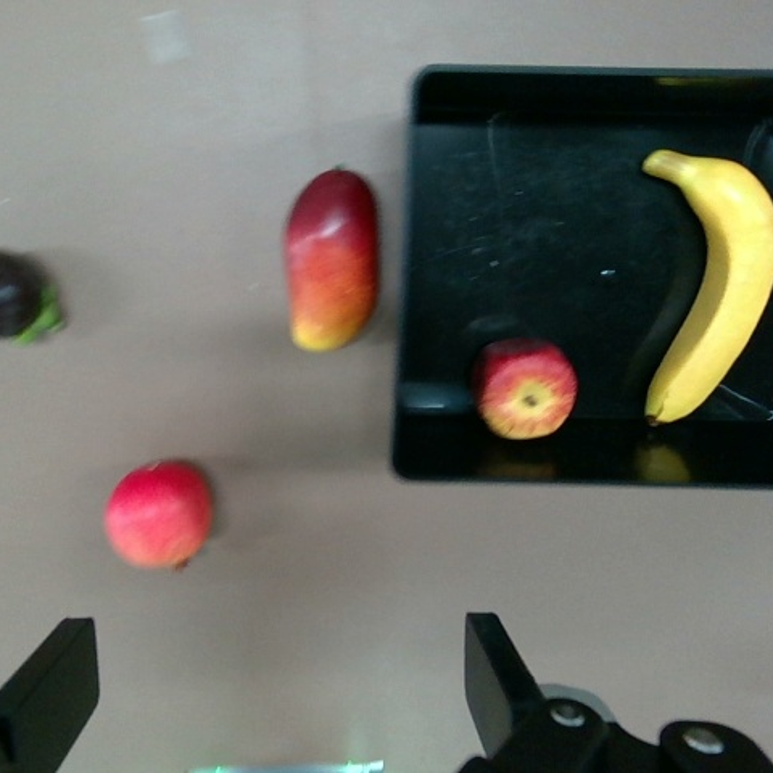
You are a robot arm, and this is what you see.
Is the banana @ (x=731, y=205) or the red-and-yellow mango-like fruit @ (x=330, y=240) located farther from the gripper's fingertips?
the banana

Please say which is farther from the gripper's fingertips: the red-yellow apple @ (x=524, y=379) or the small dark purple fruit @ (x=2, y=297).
the small dark purple fruit

